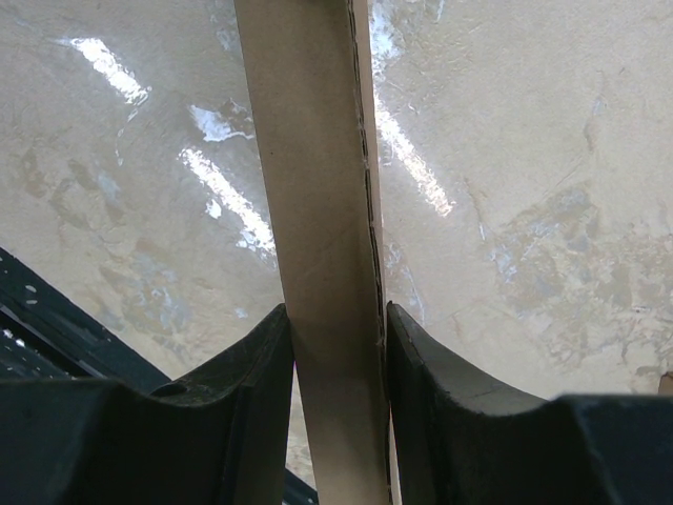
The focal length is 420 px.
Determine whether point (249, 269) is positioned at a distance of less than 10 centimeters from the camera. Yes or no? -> no
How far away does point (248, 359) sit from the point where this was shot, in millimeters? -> Close to 90 millimeters.
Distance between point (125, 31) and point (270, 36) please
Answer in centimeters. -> I get 15.3 centimeters.
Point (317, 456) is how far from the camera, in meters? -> Its depth is about 0.147 meters.
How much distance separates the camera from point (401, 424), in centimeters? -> Looks like 10.5 centimeters.
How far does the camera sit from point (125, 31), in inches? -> Close to 8.1 inches.
